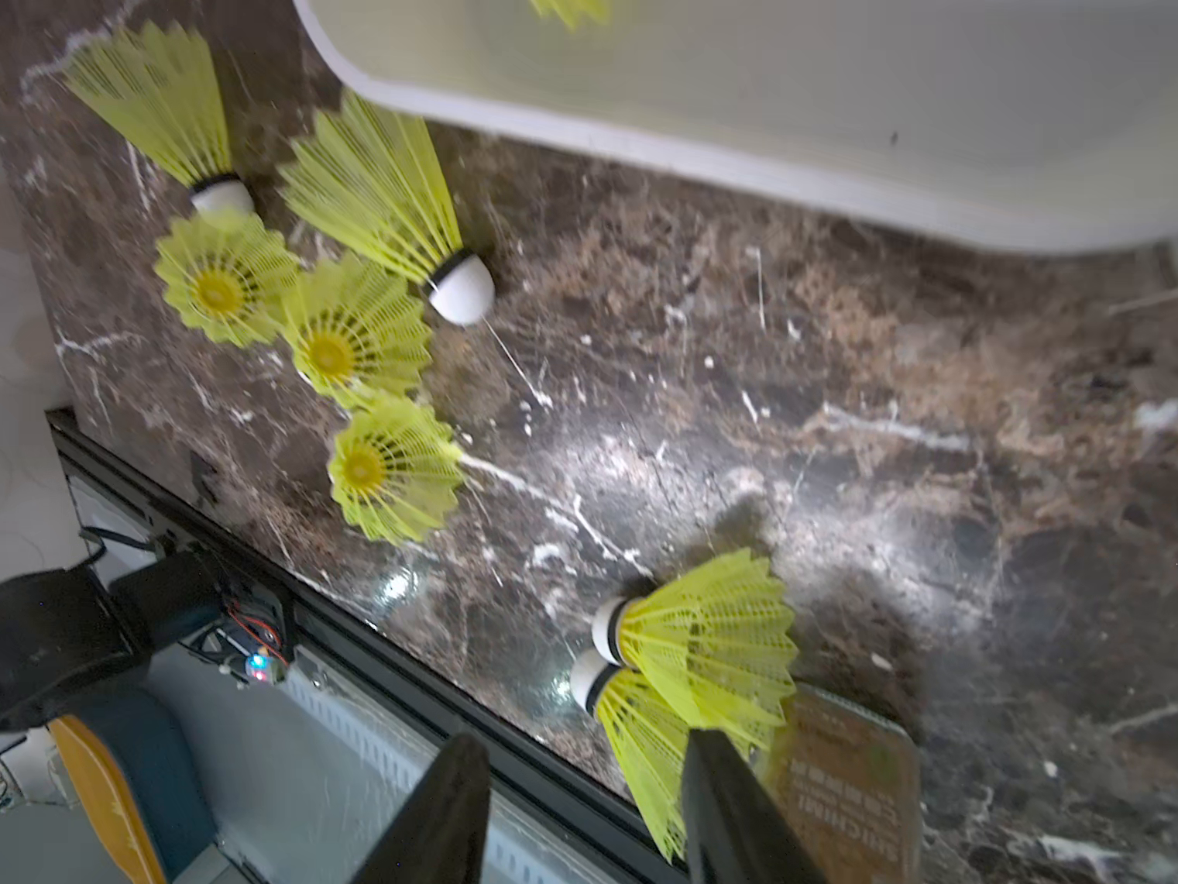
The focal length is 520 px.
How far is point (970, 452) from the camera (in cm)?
15.9
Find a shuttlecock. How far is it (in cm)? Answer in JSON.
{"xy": [364, 179], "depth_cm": 18.5}
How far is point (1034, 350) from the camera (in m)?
0.144
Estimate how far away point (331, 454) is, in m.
0.324
